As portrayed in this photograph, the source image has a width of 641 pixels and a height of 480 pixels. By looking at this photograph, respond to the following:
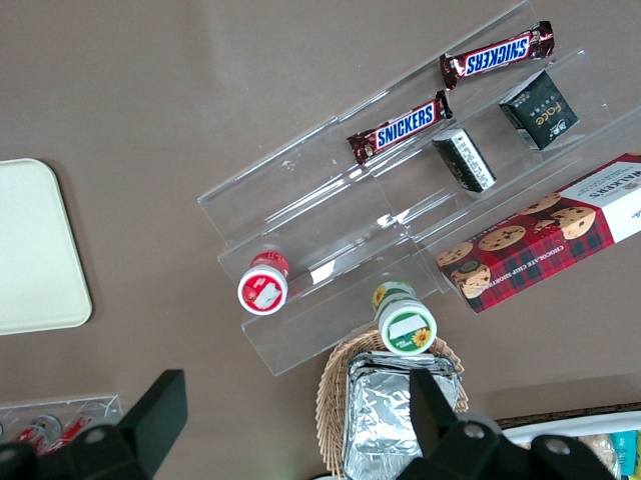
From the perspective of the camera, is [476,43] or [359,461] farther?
[359,461]

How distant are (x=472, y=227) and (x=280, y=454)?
0.49 meters

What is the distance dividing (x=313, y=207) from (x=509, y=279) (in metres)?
0.28

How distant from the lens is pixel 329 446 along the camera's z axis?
0.62 meters

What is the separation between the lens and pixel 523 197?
1.889 ft

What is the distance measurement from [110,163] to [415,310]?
46.2 cm

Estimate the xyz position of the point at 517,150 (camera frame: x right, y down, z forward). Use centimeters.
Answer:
(26.9, -12.3, 56.4)

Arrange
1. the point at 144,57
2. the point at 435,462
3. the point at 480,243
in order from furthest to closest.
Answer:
the point at 144,57
the point at 480,243
the point at 435,462

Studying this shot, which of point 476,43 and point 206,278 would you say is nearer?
point 476,43

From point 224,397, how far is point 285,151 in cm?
40.9

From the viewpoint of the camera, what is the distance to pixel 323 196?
22.24 inches

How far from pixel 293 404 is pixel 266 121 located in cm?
45.1

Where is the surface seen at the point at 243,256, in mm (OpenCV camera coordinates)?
(-112, 26, 536)

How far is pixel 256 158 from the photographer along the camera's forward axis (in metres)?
0.56

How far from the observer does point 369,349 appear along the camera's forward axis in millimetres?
595

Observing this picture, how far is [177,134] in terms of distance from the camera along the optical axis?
1.798 feet

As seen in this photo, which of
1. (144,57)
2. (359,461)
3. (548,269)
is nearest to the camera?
(548,269)

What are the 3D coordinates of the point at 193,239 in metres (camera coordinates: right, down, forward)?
(-0.195, 0.004, 0.584)

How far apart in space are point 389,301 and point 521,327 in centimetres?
36.0

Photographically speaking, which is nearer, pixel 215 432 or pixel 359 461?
pixel 359 461

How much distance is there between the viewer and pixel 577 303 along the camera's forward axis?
617 mm

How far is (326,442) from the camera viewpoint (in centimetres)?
61.5

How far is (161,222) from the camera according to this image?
1.891ft
